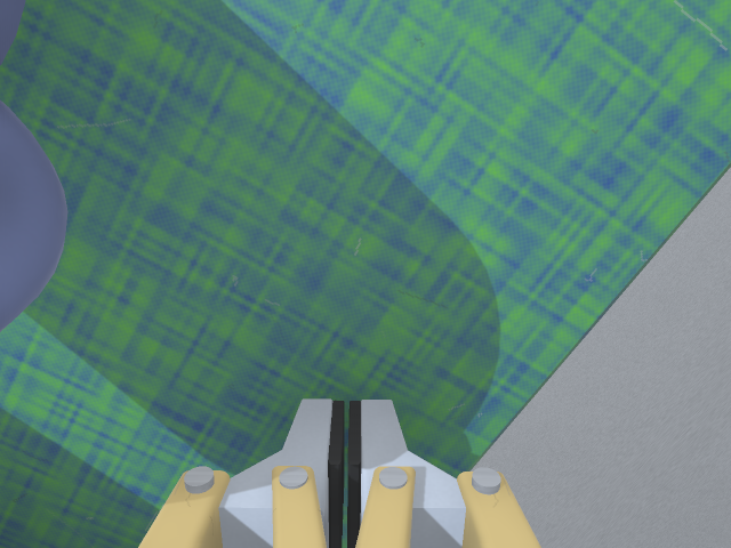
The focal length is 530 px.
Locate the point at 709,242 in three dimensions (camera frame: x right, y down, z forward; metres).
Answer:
(0.650, -0.059, 0.993)

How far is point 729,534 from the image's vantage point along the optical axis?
49.17 inches

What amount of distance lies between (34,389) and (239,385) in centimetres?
4.4

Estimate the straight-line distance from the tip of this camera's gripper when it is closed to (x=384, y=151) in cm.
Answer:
6.2

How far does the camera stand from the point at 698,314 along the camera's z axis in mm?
1046

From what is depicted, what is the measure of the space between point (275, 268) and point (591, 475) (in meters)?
1.284

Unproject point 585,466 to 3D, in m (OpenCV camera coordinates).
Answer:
(0.491, 0.430, 1.175)

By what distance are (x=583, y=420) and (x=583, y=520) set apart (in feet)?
0.918

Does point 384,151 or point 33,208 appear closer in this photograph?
point 33,208

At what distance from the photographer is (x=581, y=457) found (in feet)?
3.826

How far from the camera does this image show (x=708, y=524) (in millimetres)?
1237

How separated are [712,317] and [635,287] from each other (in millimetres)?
178

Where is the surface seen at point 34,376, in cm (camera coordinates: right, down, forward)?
(-7.0, 2.2, 11.2)

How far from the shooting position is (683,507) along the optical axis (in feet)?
3.998

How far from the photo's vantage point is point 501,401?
4.52 inches

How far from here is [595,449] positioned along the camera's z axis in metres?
1.159

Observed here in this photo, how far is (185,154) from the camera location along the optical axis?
0.096 m

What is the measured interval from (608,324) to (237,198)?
3.567ft

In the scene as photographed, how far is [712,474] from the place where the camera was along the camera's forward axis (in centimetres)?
118.5

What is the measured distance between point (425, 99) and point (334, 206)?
0.083 ft

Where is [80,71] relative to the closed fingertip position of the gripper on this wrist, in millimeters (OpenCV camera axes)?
(-45, -71, -23)
